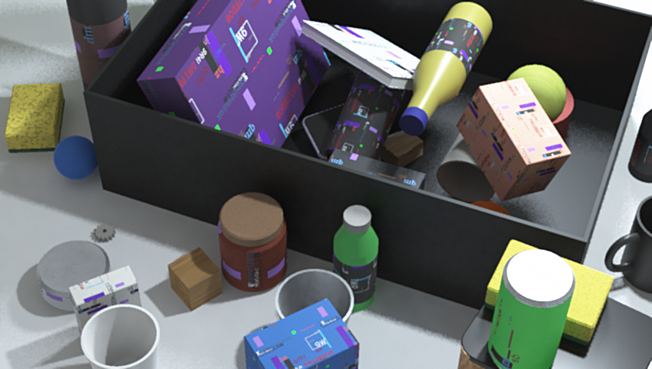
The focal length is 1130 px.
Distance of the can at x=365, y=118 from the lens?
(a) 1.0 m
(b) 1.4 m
(b) 1.4 m

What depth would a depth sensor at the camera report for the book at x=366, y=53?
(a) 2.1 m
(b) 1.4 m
(b) 1.4 m

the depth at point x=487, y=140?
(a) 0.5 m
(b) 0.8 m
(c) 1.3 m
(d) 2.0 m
(c) 1.3 m

